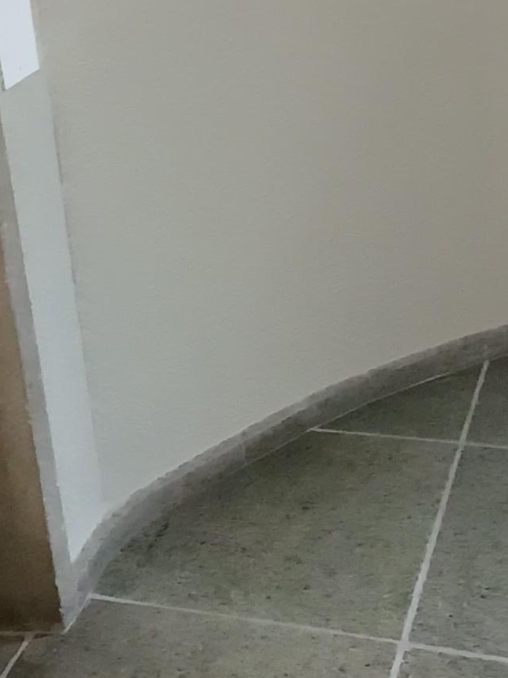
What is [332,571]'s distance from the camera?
244 centimetres

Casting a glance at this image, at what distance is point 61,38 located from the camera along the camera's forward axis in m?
2.18

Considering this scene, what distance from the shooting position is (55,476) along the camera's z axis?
7.41ft

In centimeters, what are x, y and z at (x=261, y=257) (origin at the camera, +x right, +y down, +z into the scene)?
(2, -17, 271)

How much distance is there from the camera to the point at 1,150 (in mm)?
1980

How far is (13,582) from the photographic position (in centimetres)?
225

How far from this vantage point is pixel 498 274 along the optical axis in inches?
125

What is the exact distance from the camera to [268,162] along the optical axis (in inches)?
104

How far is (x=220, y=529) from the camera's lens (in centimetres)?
259

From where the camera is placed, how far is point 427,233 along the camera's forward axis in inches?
118
